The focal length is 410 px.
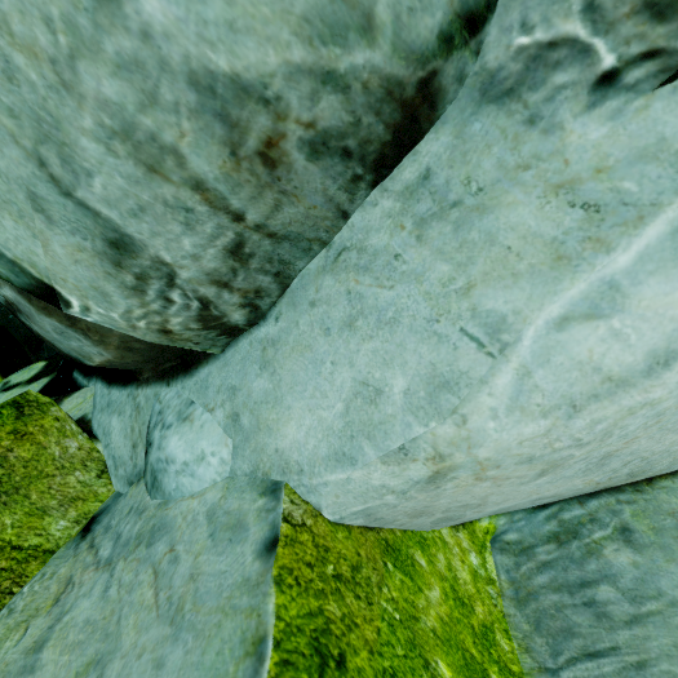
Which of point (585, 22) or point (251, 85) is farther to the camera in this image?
point (585, 22)

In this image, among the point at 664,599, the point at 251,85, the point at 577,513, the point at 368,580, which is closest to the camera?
the point at 251,85

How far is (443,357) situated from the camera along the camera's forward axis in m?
0.87

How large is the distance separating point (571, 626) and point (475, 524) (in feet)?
1.23

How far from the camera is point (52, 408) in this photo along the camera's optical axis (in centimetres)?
182

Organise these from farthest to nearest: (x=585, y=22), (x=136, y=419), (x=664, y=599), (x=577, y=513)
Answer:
(x=136, y=419)
(x=577, y=513)
(x=664, y=599)
(x=585, y=22)

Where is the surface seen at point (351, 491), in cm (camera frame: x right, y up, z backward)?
(3, -36, -101)

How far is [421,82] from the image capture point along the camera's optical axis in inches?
28.1

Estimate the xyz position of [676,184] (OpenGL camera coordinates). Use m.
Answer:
(0.55, 0.26, -0.70)

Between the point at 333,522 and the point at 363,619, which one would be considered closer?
the point at 363,619

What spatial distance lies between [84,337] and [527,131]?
1.36m

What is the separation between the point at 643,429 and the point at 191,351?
127cm

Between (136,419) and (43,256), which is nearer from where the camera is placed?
(43,256)

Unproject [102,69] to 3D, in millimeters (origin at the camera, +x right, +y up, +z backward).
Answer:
(-353, 403, -568)

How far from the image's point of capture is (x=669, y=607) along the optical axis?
1241 mm

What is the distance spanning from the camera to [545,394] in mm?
825

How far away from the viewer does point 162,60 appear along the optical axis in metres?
0.55

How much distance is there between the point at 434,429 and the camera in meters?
0.88

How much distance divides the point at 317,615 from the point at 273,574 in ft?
0.38

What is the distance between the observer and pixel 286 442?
1.09m

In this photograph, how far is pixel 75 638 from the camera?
106cm

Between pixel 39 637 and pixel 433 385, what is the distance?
125cm

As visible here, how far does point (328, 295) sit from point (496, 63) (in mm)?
584
